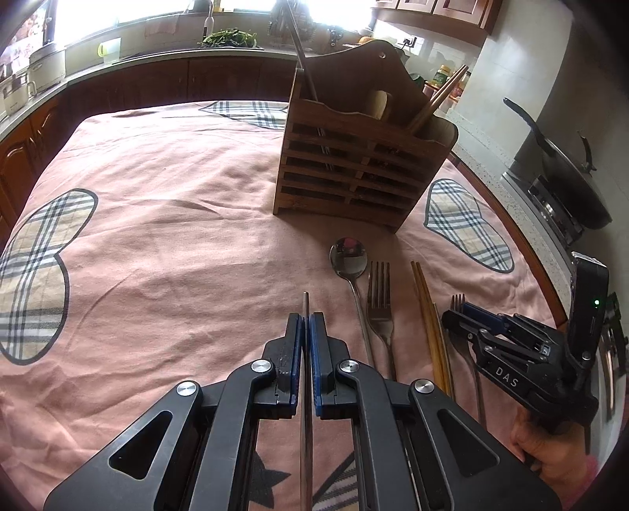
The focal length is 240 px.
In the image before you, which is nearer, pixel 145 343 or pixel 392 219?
pixel 145 343

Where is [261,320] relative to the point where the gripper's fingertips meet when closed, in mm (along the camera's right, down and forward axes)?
(-29, 9, 35)

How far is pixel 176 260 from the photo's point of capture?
0.175 m

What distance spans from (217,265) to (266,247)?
0.045 meters

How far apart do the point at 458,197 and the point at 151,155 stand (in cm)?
47.9

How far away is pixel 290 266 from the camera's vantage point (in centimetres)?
20.0

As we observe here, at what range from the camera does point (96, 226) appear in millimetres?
171

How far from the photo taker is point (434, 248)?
0.260m

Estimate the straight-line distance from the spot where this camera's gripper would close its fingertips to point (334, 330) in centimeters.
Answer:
5.3

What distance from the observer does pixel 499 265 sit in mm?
269

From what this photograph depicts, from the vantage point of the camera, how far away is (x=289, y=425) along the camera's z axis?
12.5 centimetres

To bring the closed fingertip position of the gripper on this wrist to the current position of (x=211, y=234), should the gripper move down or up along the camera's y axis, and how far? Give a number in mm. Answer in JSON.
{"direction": "up", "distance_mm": 55}

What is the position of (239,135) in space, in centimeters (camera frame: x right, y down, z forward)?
(-9.3, -18.0, 31.6)

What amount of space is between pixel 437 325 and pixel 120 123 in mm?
558

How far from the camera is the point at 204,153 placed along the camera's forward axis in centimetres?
27.0

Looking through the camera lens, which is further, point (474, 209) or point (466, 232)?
point (474, 209)

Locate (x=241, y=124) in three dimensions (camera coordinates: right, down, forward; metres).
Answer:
(-0.098, -0.214, 0.341)

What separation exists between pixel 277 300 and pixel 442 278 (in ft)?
0.589

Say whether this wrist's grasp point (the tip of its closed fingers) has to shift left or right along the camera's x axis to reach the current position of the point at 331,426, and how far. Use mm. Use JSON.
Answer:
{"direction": "right", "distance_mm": 19}

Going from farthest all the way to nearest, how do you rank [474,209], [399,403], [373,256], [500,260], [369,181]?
[474,209]
[500,260]
[373,256]
[369,181]
[399,403]

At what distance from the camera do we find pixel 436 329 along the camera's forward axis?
18.5cm

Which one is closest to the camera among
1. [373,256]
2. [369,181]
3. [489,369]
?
[489,369]

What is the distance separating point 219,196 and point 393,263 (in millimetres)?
186

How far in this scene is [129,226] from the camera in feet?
0.595

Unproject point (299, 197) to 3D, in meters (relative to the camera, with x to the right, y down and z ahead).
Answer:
(-0.003, -0.056, 0.222)

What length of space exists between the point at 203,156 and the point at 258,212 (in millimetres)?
119

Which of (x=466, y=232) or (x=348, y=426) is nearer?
(x=348, y=426)
